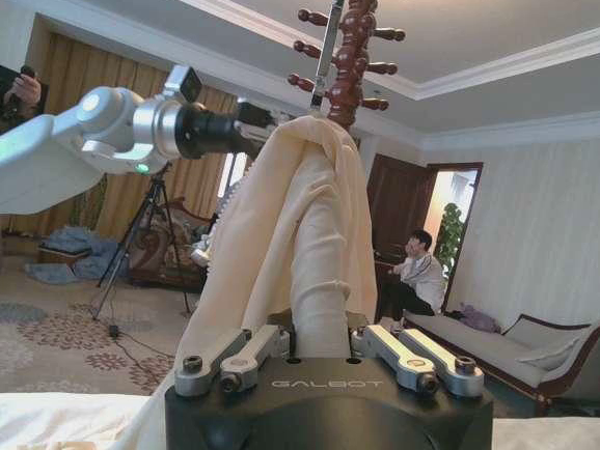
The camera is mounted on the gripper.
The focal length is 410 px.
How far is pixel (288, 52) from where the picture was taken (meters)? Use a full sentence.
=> The distance from the camera to pixel (288, 52) is 3.610 m.
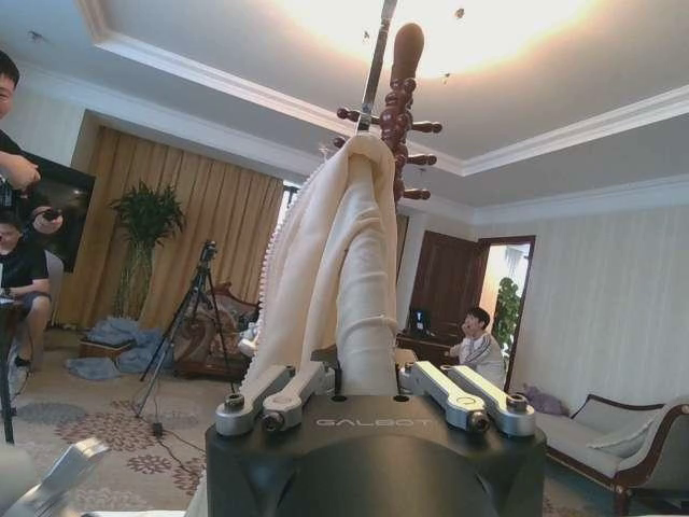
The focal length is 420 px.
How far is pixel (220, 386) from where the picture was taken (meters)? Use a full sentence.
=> The distance from the camera to pixel (220, 386) is 3.559 m.
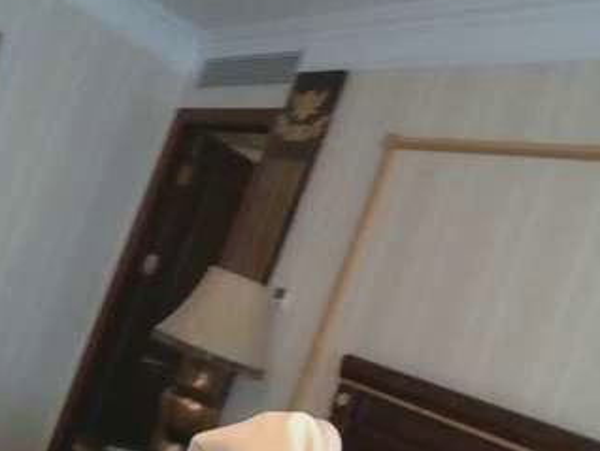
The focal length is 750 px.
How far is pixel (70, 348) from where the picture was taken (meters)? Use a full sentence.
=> The distance from the camera to pixel (70, 348) is 3.593 m.
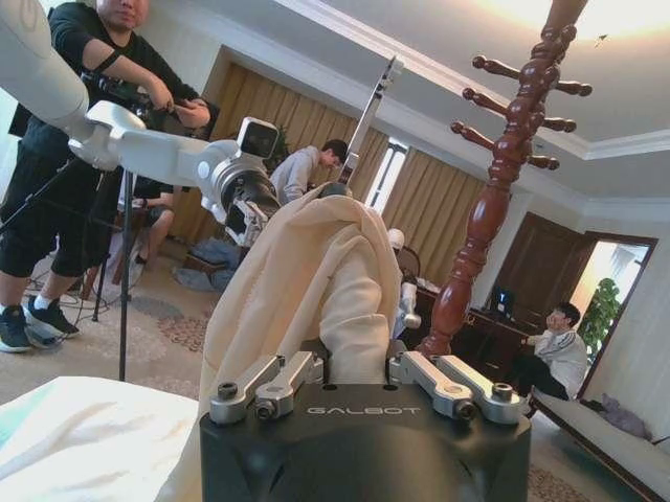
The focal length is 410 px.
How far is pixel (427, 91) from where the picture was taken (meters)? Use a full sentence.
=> The distance from the camera to pixel (427, 91) is 3.596 m.
